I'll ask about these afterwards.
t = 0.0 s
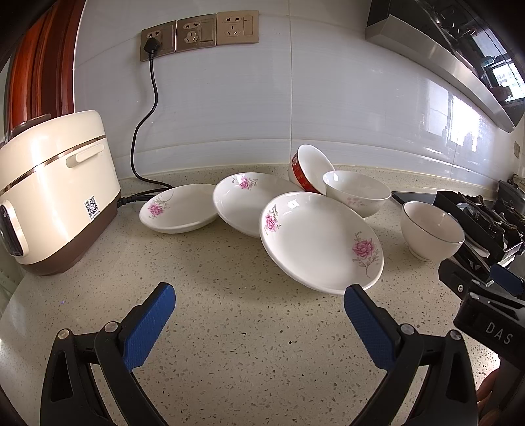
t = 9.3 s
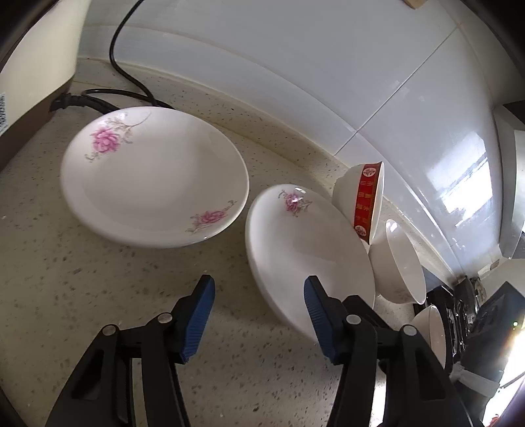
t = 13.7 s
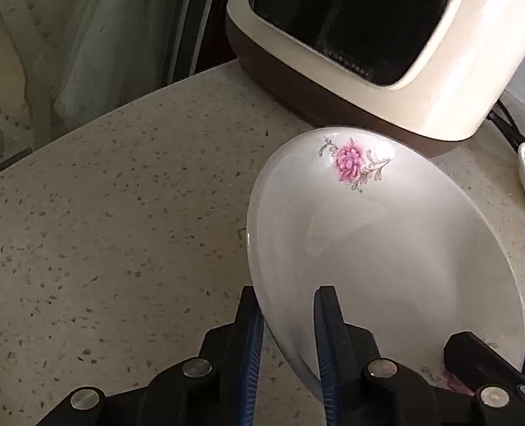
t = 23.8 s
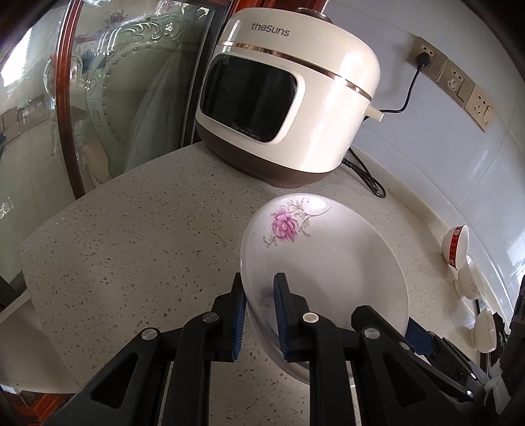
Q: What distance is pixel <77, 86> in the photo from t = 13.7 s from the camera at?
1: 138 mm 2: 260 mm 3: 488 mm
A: 3
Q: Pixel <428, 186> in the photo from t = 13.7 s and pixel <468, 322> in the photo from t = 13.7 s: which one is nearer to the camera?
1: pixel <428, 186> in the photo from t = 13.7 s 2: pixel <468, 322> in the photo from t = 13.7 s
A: 2
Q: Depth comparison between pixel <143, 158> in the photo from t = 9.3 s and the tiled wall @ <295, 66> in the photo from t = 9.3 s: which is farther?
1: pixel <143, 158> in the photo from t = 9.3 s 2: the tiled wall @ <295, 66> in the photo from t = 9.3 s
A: 2
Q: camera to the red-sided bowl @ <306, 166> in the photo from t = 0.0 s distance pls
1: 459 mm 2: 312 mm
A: 2
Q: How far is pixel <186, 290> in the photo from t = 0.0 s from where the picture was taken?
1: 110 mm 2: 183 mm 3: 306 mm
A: 2
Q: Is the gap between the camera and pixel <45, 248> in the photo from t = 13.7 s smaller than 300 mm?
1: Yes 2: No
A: 1
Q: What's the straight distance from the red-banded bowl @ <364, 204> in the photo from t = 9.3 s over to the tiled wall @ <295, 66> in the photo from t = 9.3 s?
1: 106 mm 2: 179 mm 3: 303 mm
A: 2
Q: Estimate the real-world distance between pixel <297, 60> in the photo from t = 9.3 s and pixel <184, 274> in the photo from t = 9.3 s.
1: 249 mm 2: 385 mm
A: 1
